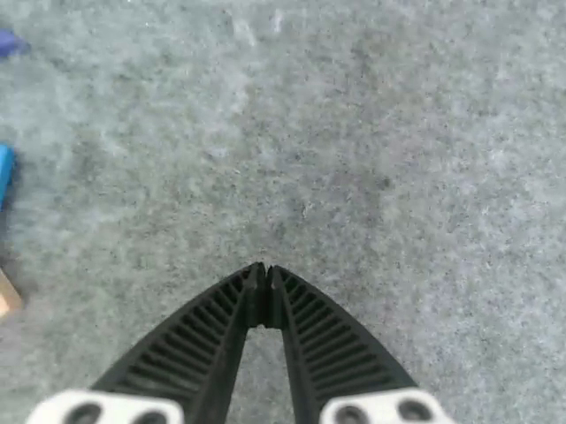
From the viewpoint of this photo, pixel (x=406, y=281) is 6.1 inches away.
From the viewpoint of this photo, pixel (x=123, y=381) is 3.2 inches away.
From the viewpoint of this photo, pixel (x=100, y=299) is 5.5 inches away.
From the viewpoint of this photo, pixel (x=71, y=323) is 5.4 inches away.
